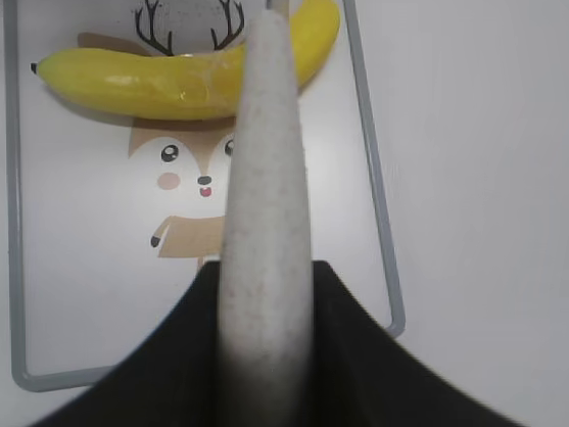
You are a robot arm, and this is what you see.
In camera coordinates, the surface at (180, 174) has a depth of 30.1cm.
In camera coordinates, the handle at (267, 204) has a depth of 9.8cm.
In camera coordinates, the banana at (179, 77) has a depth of 28.1cm.
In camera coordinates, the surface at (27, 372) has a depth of 27.8cm.
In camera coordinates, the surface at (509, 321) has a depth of 30.9cm.
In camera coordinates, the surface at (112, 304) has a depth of 28.7cm.
